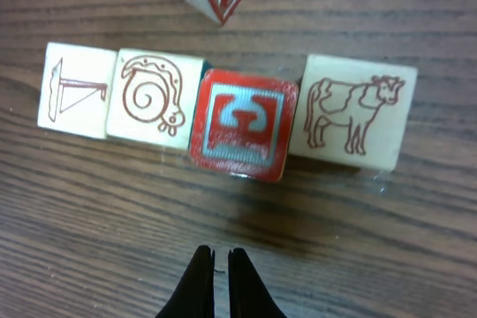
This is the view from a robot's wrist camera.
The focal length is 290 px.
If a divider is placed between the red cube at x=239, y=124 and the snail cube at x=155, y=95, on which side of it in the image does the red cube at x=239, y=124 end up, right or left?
right
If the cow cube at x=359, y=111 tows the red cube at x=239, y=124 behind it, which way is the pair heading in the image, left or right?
right
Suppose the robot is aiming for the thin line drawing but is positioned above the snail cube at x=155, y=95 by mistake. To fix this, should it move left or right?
left
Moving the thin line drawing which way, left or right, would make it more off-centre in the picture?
left
